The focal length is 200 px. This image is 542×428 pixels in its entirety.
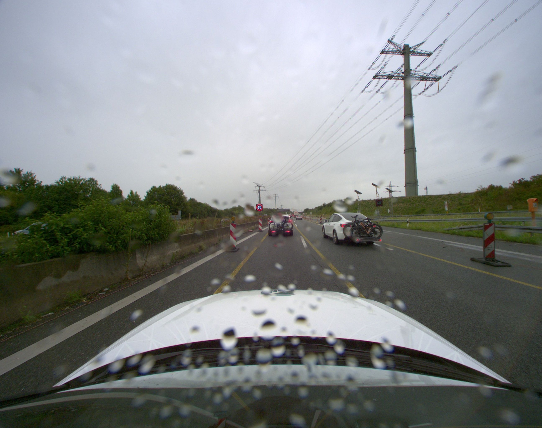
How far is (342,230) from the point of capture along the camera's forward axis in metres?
9.25

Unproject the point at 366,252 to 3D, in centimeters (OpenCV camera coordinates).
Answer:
(352, 151, 779)

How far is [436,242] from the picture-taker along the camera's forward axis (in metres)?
10.2

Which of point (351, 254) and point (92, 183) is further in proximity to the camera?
point (92, 183)

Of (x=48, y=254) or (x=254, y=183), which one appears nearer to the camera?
(x=48, y=254)

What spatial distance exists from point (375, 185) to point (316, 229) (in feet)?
65.9

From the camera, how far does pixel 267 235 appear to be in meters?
15.4

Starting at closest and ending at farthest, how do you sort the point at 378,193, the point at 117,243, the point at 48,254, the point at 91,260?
the point at 48,254 → the point at 91,260 → the point at 117,243 → the point at 378,193

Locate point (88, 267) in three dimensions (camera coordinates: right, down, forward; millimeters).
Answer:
(-3779, 1102, 4113)

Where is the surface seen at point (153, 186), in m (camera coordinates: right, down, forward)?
(-36.85, -7.98, 61.56)

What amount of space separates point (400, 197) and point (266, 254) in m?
66.2

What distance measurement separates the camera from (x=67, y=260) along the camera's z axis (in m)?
3.75

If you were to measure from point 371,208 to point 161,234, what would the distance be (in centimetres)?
7135

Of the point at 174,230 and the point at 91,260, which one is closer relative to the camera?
the point at 91,260

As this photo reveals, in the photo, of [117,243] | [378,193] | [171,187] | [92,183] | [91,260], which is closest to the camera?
[91,260]

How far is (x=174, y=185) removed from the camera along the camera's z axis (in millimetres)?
66696

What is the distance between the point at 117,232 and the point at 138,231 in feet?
1.59

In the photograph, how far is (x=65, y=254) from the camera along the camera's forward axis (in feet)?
12.5

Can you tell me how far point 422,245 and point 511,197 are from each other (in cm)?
4962

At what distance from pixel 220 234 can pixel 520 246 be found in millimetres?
13823

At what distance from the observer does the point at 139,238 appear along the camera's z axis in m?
5.42

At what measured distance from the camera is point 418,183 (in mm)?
69244

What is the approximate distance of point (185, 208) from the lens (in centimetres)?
6643
